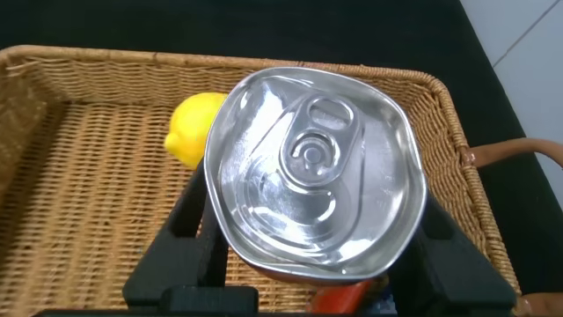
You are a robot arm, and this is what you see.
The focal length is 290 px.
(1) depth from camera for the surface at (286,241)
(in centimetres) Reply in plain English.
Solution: In this image, the depth of the surface at (286,241) is roughly 8.5 cm.
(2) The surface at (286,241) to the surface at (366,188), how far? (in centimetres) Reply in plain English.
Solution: The segment joining the surface at (286,241) and the surface at (366,188) has a length of 3.0 cm.
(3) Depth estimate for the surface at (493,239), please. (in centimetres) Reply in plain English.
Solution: From the viewpoint of this photo, the surface at (493,239) is 19.8 cm away.
